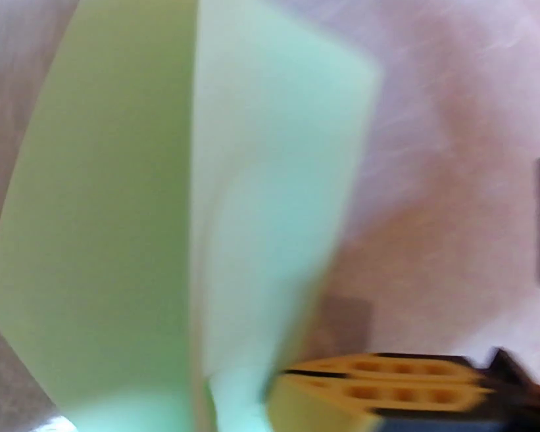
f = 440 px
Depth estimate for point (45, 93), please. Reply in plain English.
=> The camera is separated from point (45, 93) by 3 in.
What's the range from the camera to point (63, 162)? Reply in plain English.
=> From where the picture was taken, point (63, 162) is about 4 in away.
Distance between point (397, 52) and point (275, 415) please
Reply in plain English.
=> A string stretched from point (397, 52) to point (275, 415) would measure 5 in.
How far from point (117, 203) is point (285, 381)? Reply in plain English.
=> Between point (285, 381) and point (117, 203), the distance is 3 in.
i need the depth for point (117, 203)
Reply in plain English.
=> The camera depth at point (117, 203) is 4 in.
